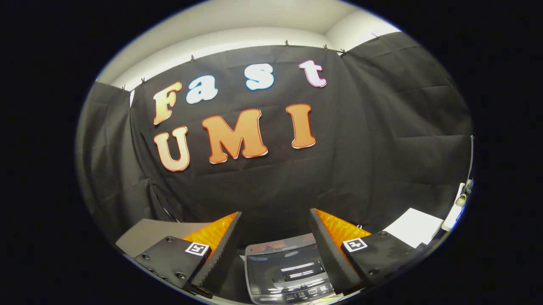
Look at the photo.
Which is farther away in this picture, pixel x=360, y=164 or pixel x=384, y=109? pixel x=360, y=164
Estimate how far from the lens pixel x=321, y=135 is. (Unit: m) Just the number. 0.896
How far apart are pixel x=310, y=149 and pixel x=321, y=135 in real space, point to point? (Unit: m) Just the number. 0.137
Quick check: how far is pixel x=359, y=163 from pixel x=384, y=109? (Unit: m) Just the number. 0.527
